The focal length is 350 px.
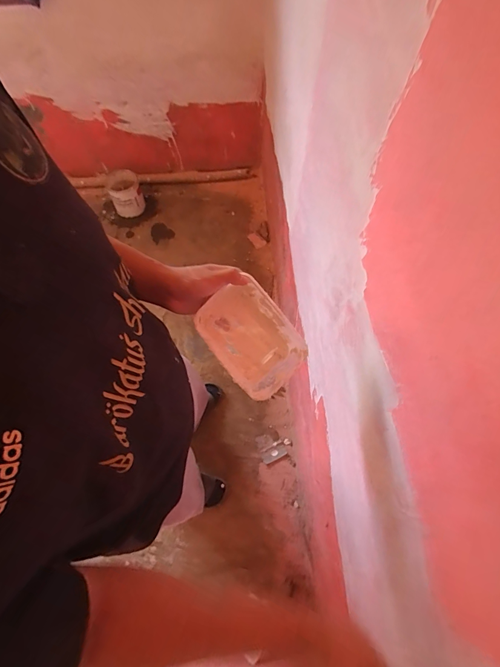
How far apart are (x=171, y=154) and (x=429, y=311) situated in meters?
2.35

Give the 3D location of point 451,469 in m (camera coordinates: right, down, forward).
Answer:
(0.185, 0.125, 0.319)

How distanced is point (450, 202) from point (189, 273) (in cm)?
33.7

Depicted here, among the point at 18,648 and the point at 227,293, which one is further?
the point at 227,293

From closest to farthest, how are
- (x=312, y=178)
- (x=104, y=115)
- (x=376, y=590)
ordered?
(x=376, y=590), (x=312, y=178), (x=104, y=115)

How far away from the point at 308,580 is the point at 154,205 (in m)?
2.15

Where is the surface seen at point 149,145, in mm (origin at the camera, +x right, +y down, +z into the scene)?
(-642, -1204, 2226)

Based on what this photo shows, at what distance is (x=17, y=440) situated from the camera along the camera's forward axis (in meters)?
0.20

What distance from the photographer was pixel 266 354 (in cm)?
59.3

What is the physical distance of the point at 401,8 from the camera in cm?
37.7

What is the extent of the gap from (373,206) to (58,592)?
551mm

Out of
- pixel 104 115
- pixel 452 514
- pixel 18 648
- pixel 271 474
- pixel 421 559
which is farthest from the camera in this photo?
pixel 104 115

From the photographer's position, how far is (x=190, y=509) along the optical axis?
2.330 feet

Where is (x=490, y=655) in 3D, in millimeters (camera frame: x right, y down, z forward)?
(193, 259, 279)

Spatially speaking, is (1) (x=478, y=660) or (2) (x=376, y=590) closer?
(1) (x=478, y=660)

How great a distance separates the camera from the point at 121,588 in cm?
34.9

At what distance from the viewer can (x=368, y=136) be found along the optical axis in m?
0.48

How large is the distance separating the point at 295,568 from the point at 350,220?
1.20 m

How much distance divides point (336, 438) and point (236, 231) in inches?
65.24

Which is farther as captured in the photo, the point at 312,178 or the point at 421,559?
the point at 312,178

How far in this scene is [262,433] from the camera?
151.9cm

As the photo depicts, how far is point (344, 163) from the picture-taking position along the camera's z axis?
62.0 centimetres

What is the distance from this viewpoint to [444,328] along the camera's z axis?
32.7 cm
